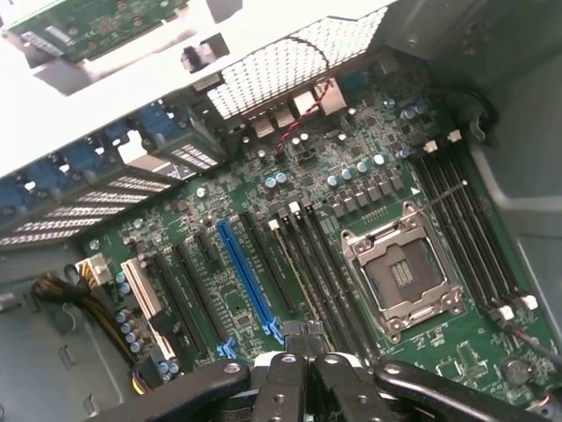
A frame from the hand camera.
- Give me the range from the camera to the motherboard located at x=264, y=177. Report lengths in mm. Return JSON.
- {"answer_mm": 287}
- Which is the far one, the spot at x=542, y=151 or the empty processor socket located at x=399, y=272? Return JSON.
- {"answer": "empty processor socket located at x=399, y=272"}
- Relative to the camera, is the spot at x=500, y=200 nearer than the spot at x=70, y=125? Return JSON.
- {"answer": false}
- hey which is further back, the spot at x=406, y=241 or the spot at x=161, y=58
Return JSON.
- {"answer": "spot at x=406, y=241"}
